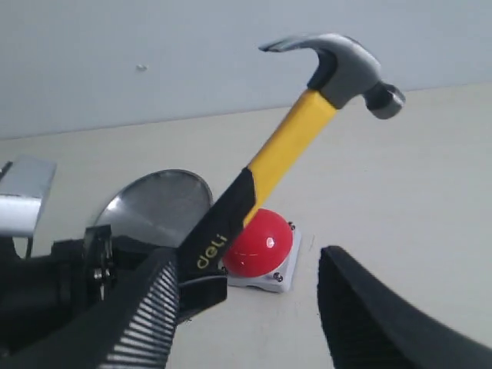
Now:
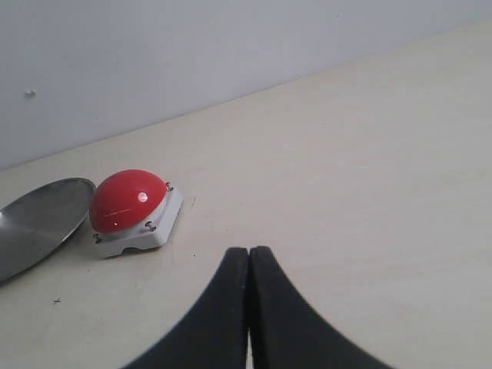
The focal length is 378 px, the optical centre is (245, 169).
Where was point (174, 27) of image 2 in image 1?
[303, 23]
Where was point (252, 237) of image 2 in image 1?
hidden
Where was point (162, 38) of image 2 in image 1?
[286, 33]
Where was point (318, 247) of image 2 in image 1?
hidden
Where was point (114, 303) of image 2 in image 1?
[244, 342]
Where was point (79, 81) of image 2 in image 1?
[191, 63]
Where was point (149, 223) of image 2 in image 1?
[277, 274]
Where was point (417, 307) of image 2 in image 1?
out of view
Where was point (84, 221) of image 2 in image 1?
hidden
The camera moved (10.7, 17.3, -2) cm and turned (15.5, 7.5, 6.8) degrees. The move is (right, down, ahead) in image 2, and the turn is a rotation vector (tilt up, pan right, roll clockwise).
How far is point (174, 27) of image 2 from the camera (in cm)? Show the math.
Same point in image 1: (303, 23)
Lens distortion: small
With the camera's turn undone = (303, 23) rotated by (-15.5, -7.5, -6.8) degrees = (240, 130)
Disparity in y = 130 − 27 = 103 px
Pixels from centre = 130 − 169 = -39 px
Depth = (focal length × move down − pixels from centre × move ahead) / disparity = (378 × 17.3 − (-39) × (-2)) / 103 = (6539.4 − 78) / 103 = 6461.4 / 103 = 62.7 cm
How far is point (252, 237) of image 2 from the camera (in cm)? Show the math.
Same point in image 1: hidden, so can't triangulate
Depth ≈ 39.1 cm
